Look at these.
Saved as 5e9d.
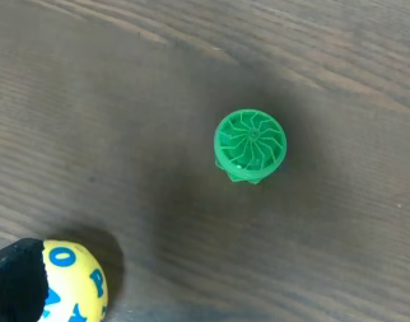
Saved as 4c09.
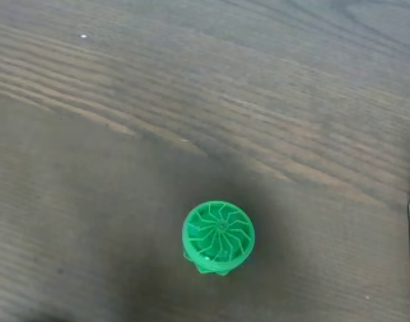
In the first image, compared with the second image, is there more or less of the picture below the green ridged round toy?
more

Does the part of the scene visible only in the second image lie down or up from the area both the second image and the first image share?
up

